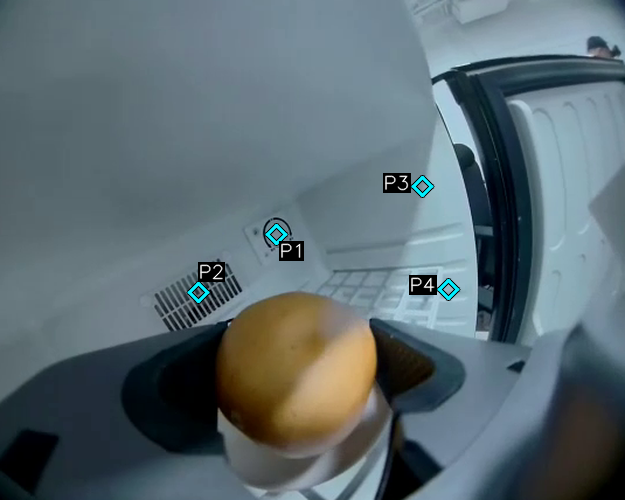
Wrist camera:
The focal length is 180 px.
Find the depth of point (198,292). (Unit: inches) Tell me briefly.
Estimated at 6.1 in.
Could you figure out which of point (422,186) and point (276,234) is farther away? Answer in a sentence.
Point (276,234) is farther.
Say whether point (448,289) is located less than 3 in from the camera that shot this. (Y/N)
N
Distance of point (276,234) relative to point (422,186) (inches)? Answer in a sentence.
It comes to 7.0 in.
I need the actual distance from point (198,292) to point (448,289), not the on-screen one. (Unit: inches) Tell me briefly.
Straight line: 10.8 in.
